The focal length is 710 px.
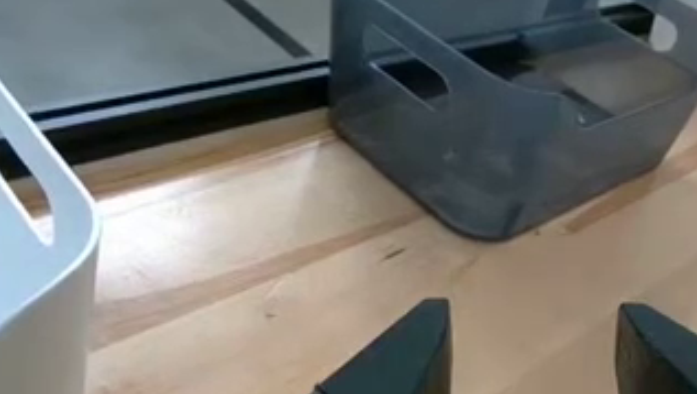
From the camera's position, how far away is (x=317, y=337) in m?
0.264

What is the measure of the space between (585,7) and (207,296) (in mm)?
309

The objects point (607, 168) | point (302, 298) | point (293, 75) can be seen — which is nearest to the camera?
point (302, 298)

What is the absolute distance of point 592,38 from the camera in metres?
0.446

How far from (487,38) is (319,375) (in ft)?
0.890

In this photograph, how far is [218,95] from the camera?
35.9cm

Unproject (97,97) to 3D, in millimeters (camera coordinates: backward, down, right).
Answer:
(-341, -44, -108)

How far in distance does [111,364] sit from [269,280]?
0.210 feet

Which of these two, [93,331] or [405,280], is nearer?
[93,331]

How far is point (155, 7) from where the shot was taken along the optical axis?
2491mm

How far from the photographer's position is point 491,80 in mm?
275

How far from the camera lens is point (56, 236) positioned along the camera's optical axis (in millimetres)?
210

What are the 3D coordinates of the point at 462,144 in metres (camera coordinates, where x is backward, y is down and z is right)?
(-0.301, -0.022, 0.049)

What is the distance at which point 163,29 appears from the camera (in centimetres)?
237.4

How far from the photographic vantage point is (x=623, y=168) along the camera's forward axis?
363 mm

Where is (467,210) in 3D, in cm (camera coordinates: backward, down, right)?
(-31.9, 0.6, 5.4)

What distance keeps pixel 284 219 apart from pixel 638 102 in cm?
24.4

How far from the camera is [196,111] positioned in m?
0.355

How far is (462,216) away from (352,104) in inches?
3.19

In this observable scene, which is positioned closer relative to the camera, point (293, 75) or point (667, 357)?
point (667, 357)

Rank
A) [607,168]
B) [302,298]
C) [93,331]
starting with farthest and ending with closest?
[607,168], [302,298], [93,331]

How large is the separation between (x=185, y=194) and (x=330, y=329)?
0.309ft

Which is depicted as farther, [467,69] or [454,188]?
[454,188]
